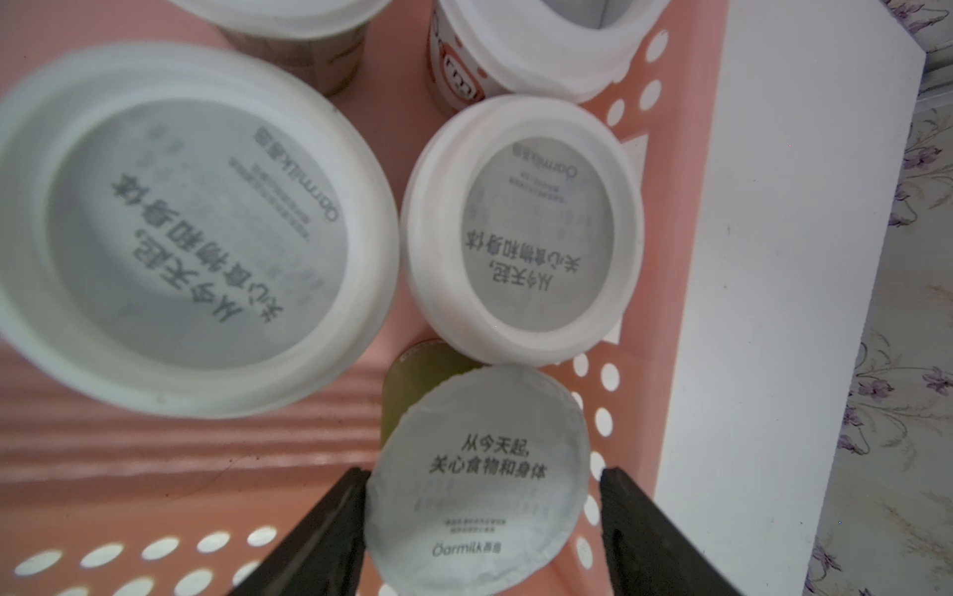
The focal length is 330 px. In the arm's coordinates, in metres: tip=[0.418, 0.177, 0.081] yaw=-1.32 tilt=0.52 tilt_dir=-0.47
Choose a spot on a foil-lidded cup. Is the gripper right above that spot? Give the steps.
Foil-lidded cup: at (479, 454)
Spot straight below the gripper: (477, 486)
Offset right in the picture ≈ -0.003 m
Offset up in the picture ≈ 0.014 m
Picture right, in the arm's axes = (cos(yaw), sin(yaw)) = (cos(-1.32), sin(-1.32)) = (0.248, -0.969)
Picture up, in the arm's axes = (-sin(yaw), cos(yaw)) = (0.969, 0.248)
Move = offset right × picture right + offset up × picture up = -0.003 × (0.248, -0.969) + 0.014 × (0.969, 0.248) = (0.013, 0.006) m
New position = tip + move = (0.418, 0.177) + (0.013, 0.006) = (0.431, 0.183) m
Length of the move = √(0.013² + 0.006²) = 0.014 m
Lined up (within 0.02 m)? 0.014 < 0.02, so yes
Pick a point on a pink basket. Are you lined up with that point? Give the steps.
Pink basket: at (154, 557)
Spot straight below the gripper: (477, 486)
Offset right in the picture ≈ -0.106 m
Offset up in the picture ≈ -0.047 m
Picture right, in the arm's axes = (cos(yaw), sin(yaw)) = (cos(-1.32), sin(-1.32)) = (0.248, -0.969)
Picture up, in the arm's axes = (-sin(yaw), cos(yaw)) = (0.969, 0.248)
Move = offset right × picture right + offset up × picture up = -0.106 × (0.248, -0.969) + (-0.047) × (0.969, 0.248) = (-0.072, 0.091) m
New position = tip + move = (0.418, 0.177) + (-0.072, 0.091) = (0.346, 0.268) m
Length of the move = √((-0.072)² + 0.091²) = 0.116 m
Lined up (within 0.02 m)? 0.116 ≥ 0.02, so no
